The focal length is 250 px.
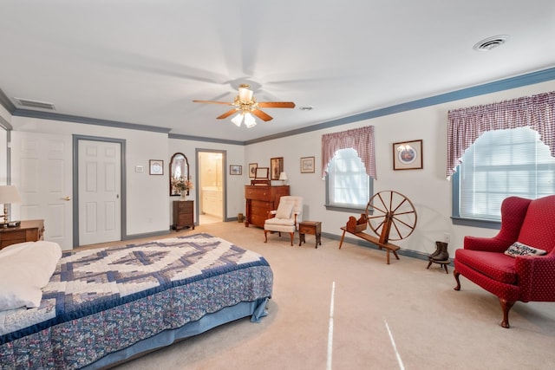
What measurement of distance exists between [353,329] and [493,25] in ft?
9.14

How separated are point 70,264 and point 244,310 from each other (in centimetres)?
159

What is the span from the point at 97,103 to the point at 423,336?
5.09 meters

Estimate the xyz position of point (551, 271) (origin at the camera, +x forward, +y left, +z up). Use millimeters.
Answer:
(2162, -2364, -747)

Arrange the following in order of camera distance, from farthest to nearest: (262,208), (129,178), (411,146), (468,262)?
(262,208), (129,178), (411,146), (468,262)

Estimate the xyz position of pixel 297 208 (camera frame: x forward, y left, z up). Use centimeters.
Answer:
(542, -42, -51)

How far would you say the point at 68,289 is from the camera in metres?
1.73

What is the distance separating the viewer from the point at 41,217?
4320 mm

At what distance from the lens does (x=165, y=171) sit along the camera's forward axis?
5.79 m

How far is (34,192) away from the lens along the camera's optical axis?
4.25 m

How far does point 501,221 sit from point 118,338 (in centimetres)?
401

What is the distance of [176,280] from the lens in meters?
1.92

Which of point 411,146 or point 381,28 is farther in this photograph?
point 411,146

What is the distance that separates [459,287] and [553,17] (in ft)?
8.65

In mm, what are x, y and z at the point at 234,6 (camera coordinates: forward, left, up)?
(1783, 305, 1269)

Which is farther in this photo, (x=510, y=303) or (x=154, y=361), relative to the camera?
(x=510, y=303)

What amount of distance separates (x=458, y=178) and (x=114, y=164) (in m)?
6.12

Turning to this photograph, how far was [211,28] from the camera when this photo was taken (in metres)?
2.02

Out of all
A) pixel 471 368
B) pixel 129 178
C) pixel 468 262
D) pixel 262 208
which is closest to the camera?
pixel 471 368

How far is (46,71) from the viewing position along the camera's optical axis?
2.78 meters

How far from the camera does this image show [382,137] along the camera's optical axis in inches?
175

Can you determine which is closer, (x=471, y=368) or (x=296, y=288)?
(x=471, y=368)

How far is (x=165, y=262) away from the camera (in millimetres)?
2293
